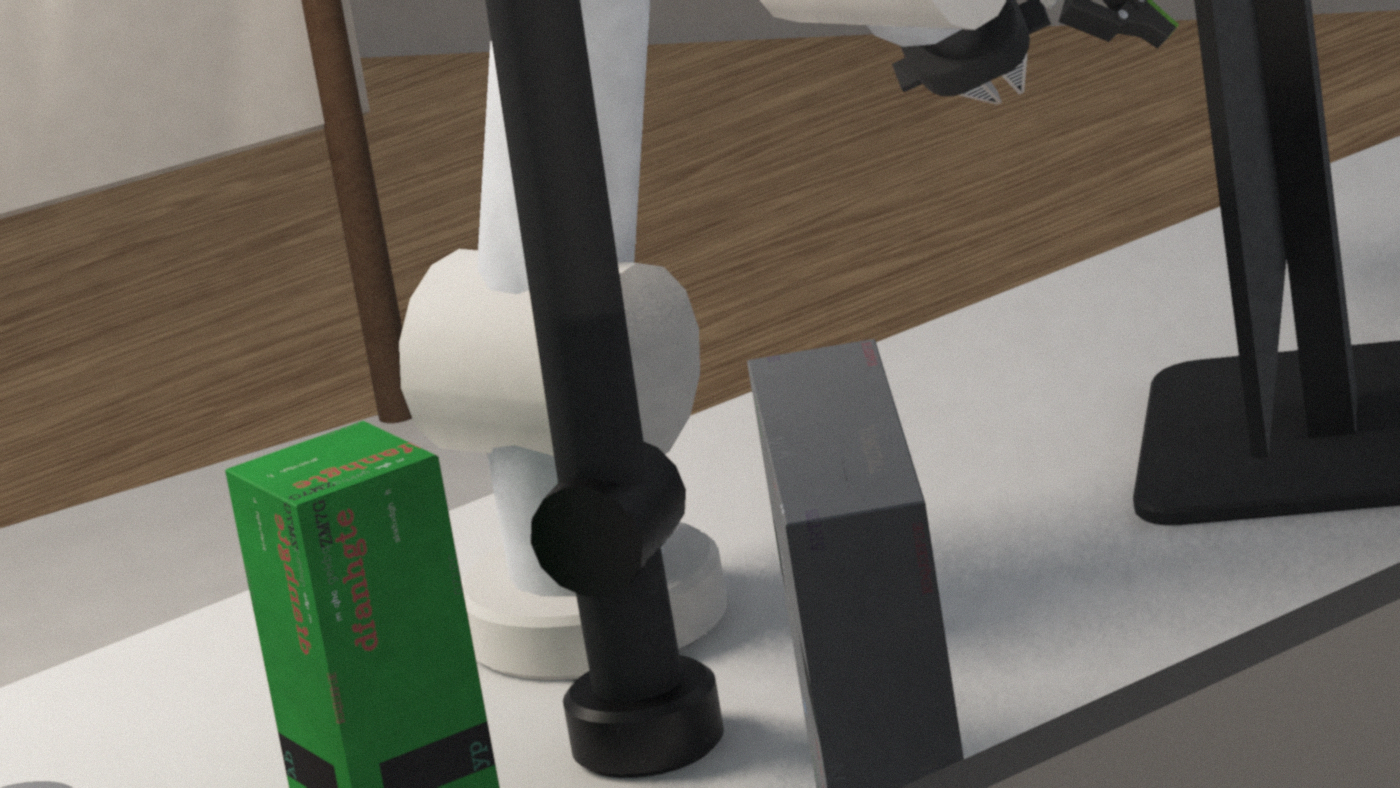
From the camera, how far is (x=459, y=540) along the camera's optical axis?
2724mm

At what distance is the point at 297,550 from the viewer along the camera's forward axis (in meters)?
2.260

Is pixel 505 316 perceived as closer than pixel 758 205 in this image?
Yes

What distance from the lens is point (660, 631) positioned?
7.835 ft

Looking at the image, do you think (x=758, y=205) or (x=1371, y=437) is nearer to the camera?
(x=1371, y=437)

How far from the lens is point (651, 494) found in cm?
236.6

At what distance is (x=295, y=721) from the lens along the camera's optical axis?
7.634 ft

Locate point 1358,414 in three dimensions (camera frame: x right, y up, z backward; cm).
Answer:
(35.2, -1.1, -266.5)

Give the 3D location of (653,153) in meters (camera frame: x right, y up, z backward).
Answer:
(-0.052, 0.268, -5.554)

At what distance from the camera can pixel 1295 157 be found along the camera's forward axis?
8.493 ft

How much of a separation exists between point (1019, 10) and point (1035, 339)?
209 mm

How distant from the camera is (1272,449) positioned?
2.637 metres

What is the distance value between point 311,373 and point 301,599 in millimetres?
2771

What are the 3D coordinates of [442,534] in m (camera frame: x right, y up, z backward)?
(-0.118, -0.064, -2.289)

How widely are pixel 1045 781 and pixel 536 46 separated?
3.132 ft

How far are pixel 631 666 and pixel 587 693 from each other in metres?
0.035

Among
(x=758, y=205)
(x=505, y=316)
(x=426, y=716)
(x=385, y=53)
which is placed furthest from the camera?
(x=385, y=53)

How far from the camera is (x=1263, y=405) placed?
7.792 feet

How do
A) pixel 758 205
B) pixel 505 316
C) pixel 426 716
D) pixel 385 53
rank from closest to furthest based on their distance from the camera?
pixel 426 716 → pixel 505 316 → pixel 758 205 → pixel 385 53

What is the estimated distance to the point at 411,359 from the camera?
251.4 cm

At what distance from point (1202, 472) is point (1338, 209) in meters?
0.437

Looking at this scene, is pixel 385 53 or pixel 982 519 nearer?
pixel 982 519

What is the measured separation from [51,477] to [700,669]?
252.9 cm
